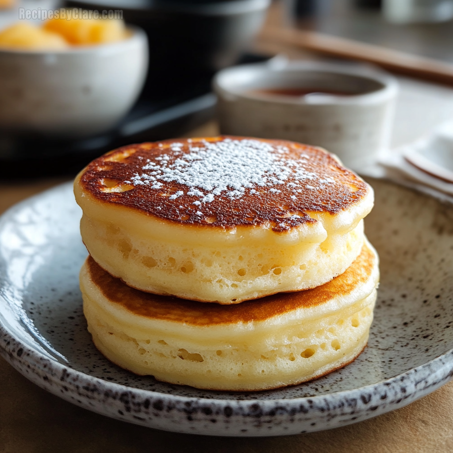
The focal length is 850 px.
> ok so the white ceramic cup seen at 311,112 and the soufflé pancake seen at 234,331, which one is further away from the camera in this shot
The white ceramic cup.
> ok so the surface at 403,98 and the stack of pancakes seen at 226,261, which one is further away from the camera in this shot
The surface at 403,98.
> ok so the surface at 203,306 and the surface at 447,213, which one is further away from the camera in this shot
The surface at 447,213.
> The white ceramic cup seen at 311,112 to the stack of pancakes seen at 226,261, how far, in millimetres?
183 mm.
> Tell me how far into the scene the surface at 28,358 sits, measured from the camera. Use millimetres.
256 mm.
